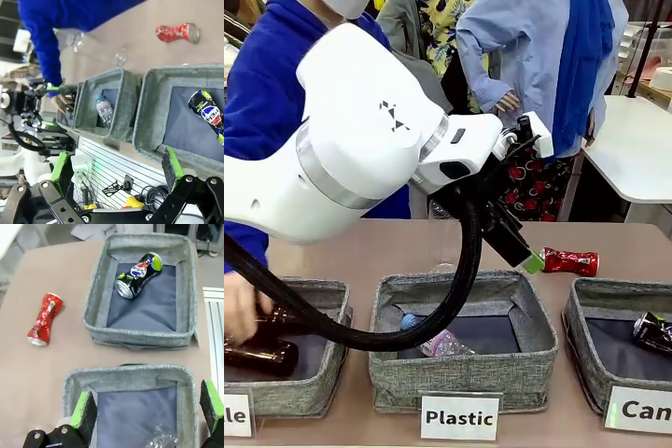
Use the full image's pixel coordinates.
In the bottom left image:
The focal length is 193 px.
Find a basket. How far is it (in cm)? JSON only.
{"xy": [139, 337], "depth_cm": 35.9}
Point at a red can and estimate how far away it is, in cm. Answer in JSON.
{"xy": [46, 318], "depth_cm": 41.5}
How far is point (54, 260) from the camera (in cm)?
54.2
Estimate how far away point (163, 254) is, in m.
0.493
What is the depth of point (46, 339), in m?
0.419
